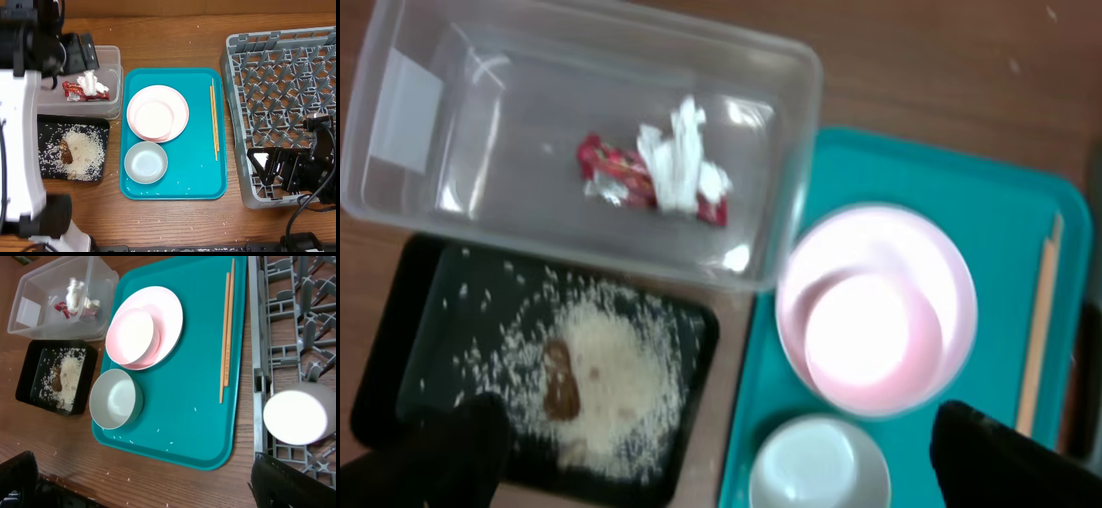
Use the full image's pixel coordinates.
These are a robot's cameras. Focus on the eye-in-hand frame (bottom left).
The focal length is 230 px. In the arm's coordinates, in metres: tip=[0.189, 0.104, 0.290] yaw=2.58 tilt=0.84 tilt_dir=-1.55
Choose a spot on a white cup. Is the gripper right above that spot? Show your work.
White cup: pixel (303, 416)
Where the gripper would land: (248, 444)
Offset right in the picture ≈ 0.068 m
Offset up in the picture ≈ 0.032 m
Picture right, in the arm's axes = (cos(yaw), sin(yaw)) = (cos(2.58), sin(2.58)) = (-0.846, 0.533)
Picture up, in the arm's axes = (-sin(yaw), cos(yaw)) = (-0.533, -0.846)
Move = offset right × picture right + offset up × picture up = 0.068 × (-0.846, 0.533) + 0.032 × (-0.533, -0.846) = (-0.075, 0.009) m
New position = tip + move = (0.189, 0.104) + (-0.075, 0.009) = (0.114, 0.113) m
Distance to move = √((-0.075)² + 0.009²) = 0.076 m
Lined up (within 0.02 m)? 0.076 ≥ 0.02, so no
